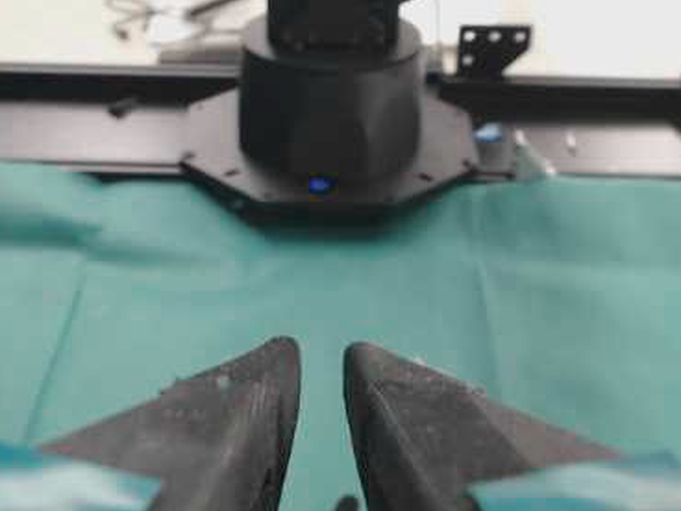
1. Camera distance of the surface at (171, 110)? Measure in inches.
33 in
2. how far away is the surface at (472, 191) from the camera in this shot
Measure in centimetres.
76 cm
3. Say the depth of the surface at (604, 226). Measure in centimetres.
73 cm
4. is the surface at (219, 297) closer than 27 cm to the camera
no
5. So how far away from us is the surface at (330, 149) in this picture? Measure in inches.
28 in
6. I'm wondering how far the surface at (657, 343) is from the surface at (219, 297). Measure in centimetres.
24 cm
